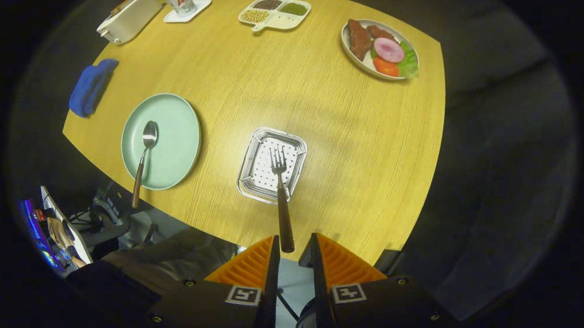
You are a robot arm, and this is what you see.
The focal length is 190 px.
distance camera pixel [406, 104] Roughly 347mm
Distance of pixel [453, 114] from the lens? Roughly 397mm
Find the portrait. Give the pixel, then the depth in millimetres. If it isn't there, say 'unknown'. unknown
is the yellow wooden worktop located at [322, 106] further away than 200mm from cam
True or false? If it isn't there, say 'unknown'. True
